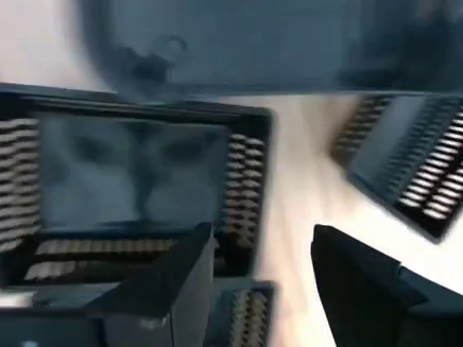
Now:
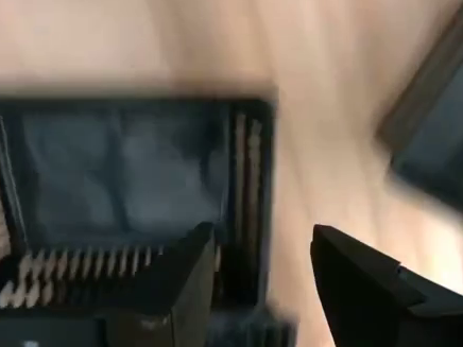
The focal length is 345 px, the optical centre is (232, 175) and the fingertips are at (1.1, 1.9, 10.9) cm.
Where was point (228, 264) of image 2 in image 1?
[224, 247]
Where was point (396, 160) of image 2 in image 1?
[344, 171]
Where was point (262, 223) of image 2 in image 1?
[257, 213]
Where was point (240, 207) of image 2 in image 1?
[235, 201]
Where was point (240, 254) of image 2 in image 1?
[234, 236]
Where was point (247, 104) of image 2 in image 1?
[251, 119]
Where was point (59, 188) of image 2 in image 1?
[87, 180]
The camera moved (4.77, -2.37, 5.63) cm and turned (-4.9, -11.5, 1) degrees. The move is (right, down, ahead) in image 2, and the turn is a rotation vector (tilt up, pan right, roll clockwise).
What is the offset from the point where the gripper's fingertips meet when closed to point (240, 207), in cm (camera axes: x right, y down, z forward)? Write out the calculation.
Match in image 1: (235, 201)
Lens distortion: small
With the camera's turn undone = (235, 201) rotated by (4.9, 11.5, -1) degrees = (305, 171)
Parallax in x = 305 − 240 = 65 px
Pixels from centre = 305 − 232 = 73 px
Depth = (focal length × move right − pixels from centre × move ahead) ÷ parallax = (345 × 4.77 − 73 × 5.63) ÷ 65 = (1645.65 − 410.99) ÷ 65 = 1234.66 ÷ 65 = 19.0 cm
Right of the camera = (x − centre x) × depth ÷ focal length = (240 − 232) × 19.0 ÷ 345 = 0.4 cm
Down from the camera = (y − centre y) × depth ÷ focal length = (207 − 175) × 19.0 ÷ 345 = 1.8 cm
From the fingertips = (right, down, depth) − fingertips = (0.4, 1.8, 19.0) − (1.1, 1.9, 10.9) = (-0.7, -0.1, 8.1) cm
Between the fingers? no
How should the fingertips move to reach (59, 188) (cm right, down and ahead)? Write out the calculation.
Match in image 1: (87, 180)
Lens distortion: small
With the camera's turn undone = (87, 180) rotated by (4.9, 11.5, -1) degrees = (163, 153)
Parallax in x = 163 − 59 = 104 px
Pixels from centre = 163 − 232 = -69 px
Depth = (focal length × move right − pixels from centre × move ahead) ÷ parallax = (345 × 4.77 − (-69) × 5.63) ÷ 104 = (1645.65 − (-388.47)) ÷ 104 = 2034.12 ÷ 104 = 19.6 cm
Right of the camera = (x − centre x) × depth ÷ focal length = (59 − 232) × 19.6 ÷ 345 = -9.8 cm
Down from the camera = (y − centre y) × depth ÷ focal length = (188 − 175) × 19.6 ÷ 345 = 0.7 cm
From the fingertips = (right, down, depth) − fingertips = (-9.8, 0.7, 19.6) − (1.1, 1.9, 10.9) = (-10.9, -1.2, 8.7) cm
Between the fingers? no
